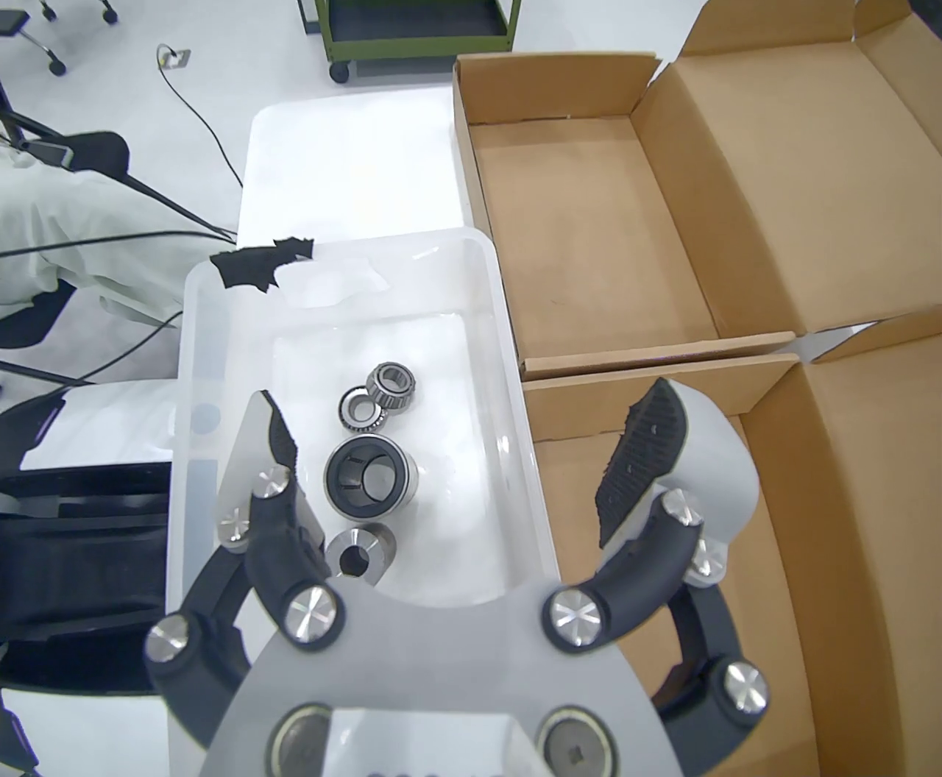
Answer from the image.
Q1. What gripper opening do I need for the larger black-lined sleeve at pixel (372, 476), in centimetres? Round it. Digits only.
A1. 5

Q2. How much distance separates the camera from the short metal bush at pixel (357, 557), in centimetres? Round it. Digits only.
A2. 21

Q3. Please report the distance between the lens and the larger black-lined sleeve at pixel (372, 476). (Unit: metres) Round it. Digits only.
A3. 0.22

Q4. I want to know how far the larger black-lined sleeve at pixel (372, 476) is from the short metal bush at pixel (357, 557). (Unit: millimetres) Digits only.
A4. 48

